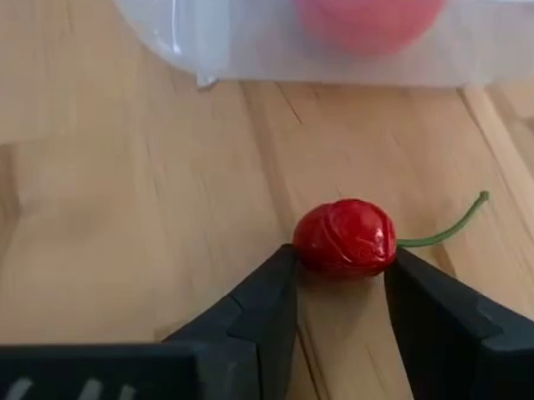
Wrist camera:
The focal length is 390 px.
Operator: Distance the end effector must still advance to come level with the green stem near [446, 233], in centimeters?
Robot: About 1.4 centimeters
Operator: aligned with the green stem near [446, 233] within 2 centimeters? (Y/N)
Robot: N
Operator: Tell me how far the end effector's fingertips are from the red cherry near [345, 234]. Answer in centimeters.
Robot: About 1.9 centimeters
